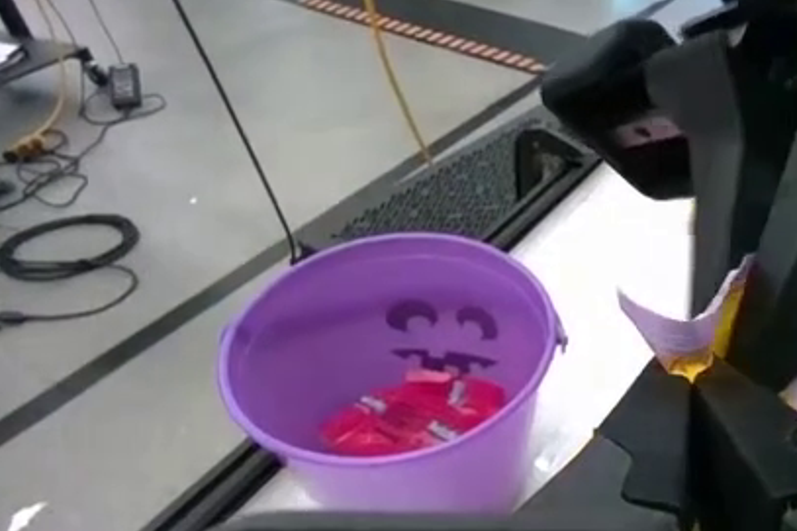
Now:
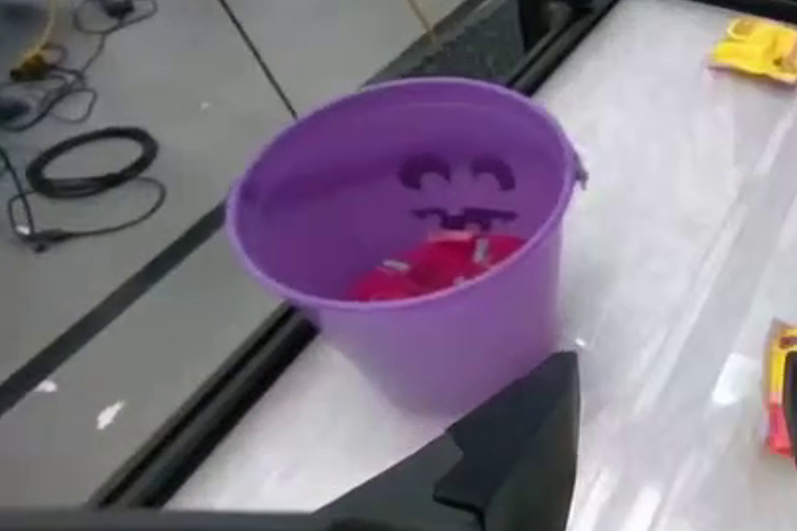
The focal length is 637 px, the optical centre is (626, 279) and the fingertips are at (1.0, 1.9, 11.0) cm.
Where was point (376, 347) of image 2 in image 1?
[348, 497]
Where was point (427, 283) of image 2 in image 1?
[402, 424]
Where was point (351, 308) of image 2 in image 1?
[324, 461]
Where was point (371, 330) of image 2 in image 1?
[343, 481]
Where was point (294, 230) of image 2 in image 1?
[279, 369]
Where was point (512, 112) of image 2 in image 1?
[500, 272]
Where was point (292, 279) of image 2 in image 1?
[269, 421]
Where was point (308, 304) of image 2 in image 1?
[281, 449]
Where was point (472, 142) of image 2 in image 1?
[460, 293]
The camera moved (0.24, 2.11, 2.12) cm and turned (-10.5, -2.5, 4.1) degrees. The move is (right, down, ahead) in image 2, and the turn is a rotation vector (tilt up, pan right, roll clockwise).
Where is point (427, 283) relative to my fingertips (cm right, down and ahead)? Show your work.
Match in image 1: (402, 424)
Lens distortion: small
With the camera's turn undone = (402, 424) rotated by (10.5, 2.5, -4.1) degrees = (445, 318)
Parallax in y = 318 − 283 = 35 px
Pixels from centre = 318 − 279 = 39 px
Depth = (focal length × move down − pixels from centre × move ahead) ÷ parallax = (637 × 2.11 − 39 × 2.12) ÷ 35 = (1344.07 − 82.68) ÷ 35 = 1261.39 ÷ 35 = 36.0 cm
Right of the camera = (x − centre x) × depth ÷ focal length = (427 − 626) × 36.0 ÷ 637 = -11.2 cm
Down from the camera = (y − centre y) × depth ÷ focal length = (283 − 279) × 36.0 ÷ 637 = 0.2 cm
Offset = (right, down, depth) − fingertips = (-11.2, 0.2, 36.0) − (1.0, 1.9, 11.0) = (-12.2, -1.7, 25.0) cm
Between the fingers? no
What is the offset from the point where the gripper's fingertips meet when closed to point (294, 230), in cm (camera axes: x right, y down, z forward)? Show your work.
Match in image 1: (279, 369)
Lens distortion: small
With the camera's turn undone = (279, 369) rotated by (10.5, 2.5, -4.1) degrees = (321, 274)
Parallax in y = 274 − 230 = 44 px
Pixels from centre = 274 − 279 = -5 px
Depth = (focal length × move down − pixels from centre × move ahead) ÷ parallax = (637 × 2.11 − (-5) × 2.12) ÷ 44 = (1344.07 − (-10.6)) ÷ 44 = 1354.67 ÷ 44 = 30.8 cm
Right of the camera = (x − centre x) × depth ÷ focal length = (294 − 626) × 30.8 ÷ 637 = -16.1 cm
Down from the camera = (y − centre y) × depth ÷ focal length = (230 − 279) × 30.8 ÷ 637 = -2.4 cm
Offset = (right, down, depth) − fingertips = (-16.1, -2.4, 30.8) − (1.0, 1.9, 11.0) = (-17.1, -4.3, 19.8) cm
Between the fingers? no
